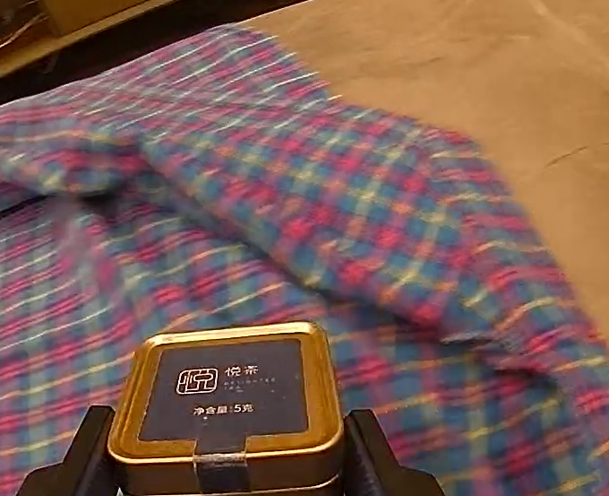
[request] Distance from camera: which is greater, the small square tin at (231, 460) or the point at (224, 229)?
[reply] the point at (224, 229)
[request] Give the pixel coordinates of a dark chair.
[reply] The camera can't see the dark chair from here.
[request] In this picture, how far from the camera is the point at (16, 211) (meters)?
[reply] 0.289m
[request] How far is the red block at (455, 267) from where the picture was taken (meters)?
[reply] I don't see any red block in this image.
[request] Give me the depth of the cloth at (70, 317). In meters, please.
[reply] 0.228m
